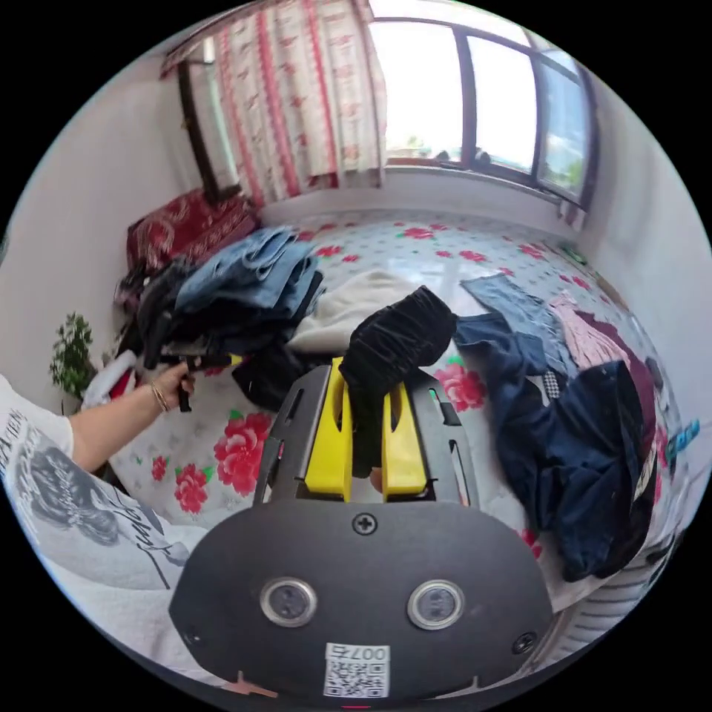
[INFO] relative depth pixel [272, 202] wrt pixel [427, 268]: 38.5 cm
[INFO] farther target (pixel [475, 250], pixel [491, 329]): Pixel [475, 250]
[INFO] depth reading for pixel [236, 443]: 48.5 cm
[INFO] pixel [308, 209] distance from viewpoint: 132.5 cm
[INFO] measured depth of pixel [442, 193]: 107.7 cm
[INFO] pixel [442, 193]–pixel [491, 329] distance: 117.2 cm
